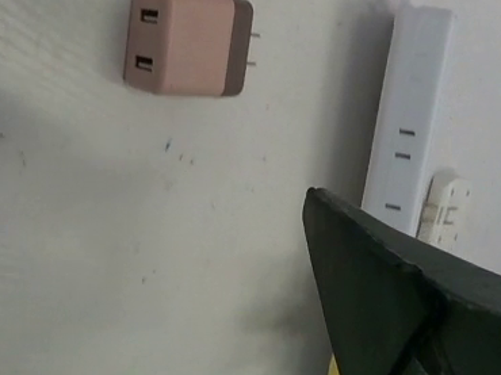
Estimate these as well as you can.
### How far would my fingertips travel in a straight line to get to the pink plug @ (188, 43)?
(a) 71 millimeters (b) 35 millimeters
(a)

